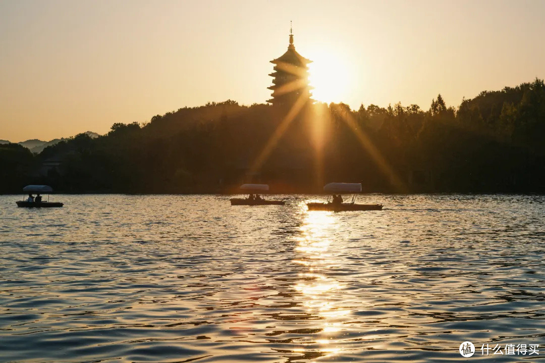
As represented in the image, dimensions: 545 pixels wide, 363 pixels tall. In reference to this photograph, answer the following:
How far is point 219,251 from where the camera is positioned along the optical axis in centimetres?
2608

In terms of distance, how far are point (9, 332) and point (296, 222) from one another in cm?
3459

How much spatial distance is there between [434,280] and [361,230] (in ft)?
65.0

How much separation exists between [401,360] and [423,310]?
3870mm

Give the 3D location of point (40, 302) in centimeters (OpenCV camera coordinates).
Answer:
(-508, 266, 1455)

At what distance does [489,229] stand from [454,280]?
833 inches

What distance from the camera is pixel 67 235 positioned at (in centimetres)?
3406

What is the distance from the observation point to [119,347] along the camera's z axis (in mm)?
10422

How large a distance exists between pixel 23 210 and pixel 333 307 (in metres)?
55.1

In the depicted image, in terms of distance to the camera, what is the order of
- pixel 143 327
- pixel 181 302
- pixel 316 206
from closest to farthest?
pixel 143 327
pixel 181 302
pixel 316 206

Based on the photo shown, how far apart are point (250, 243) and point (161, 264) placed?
881cm

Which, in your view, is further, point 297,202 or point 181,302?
point 297,202

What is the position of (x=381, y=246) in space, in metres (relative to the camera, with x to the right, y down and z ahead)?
(4.55, 2.69, 27.64)

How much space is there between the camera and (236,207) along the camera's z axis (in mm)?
66000

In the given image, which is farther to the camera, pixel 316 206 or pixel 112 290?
pixel 316 206

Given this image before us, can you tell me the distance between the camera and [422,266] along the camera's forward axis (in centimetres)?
2069

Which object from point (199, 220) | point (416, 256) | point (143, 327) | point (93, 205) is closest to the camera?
point (143, 327)

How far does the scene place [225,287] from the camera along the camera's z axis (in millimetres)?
16531

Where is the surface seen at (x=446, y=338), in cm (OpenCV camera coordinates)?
(285, 257, 1088)

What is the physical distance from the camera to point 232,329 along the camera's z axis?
38.3 ft

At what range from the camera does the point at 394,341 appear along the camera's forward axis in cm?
1064

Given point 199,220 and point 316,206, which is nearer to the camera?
point 199,220

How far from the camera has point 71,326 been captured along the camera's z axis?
12.0 metres
